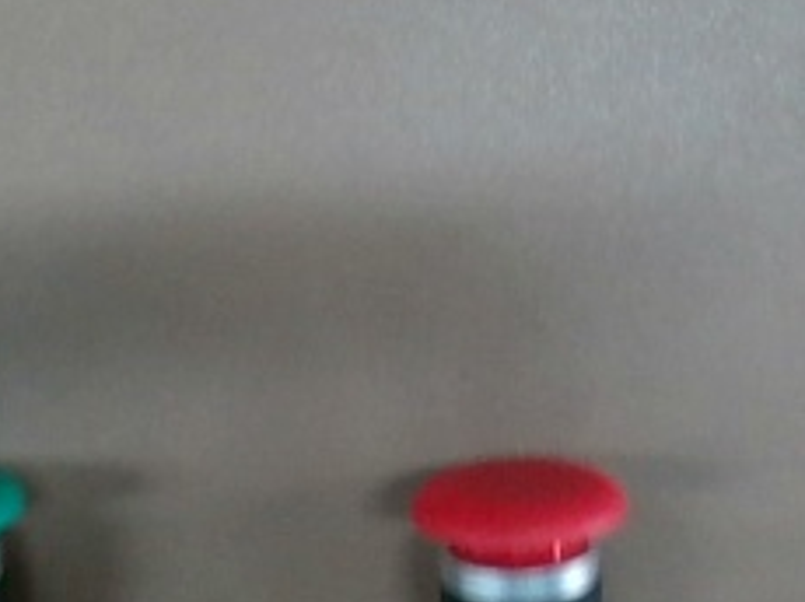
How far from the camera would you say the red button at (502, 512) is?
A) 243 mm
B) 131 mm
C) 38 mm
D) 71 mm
A
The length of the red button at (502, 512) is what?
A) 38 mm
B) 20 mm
A
